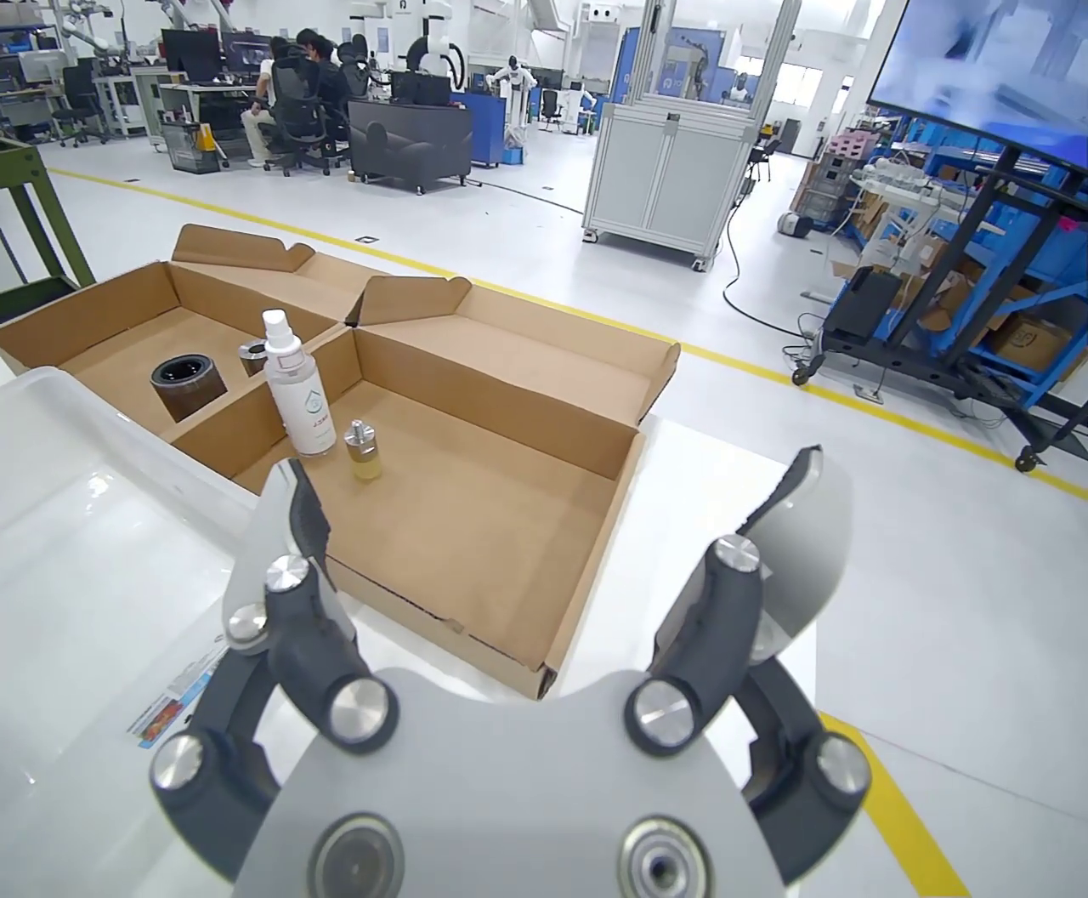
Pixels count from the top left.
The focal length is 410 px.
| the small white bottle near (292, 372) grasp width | 4.1 centimetres |
